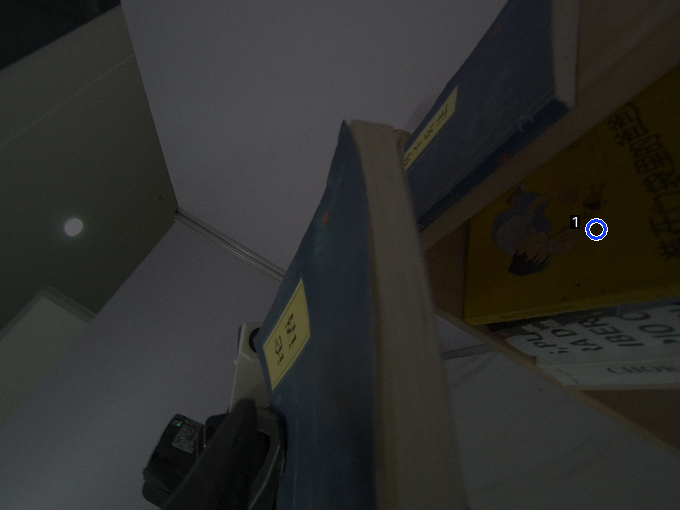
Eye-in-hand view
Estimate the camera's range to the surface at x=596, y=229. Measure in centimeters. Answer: 19.1
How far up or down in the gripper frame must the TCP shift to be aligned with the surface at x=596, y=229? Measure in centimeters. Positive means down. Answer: -1.1
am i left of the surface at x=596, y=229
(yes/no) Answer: Yes.
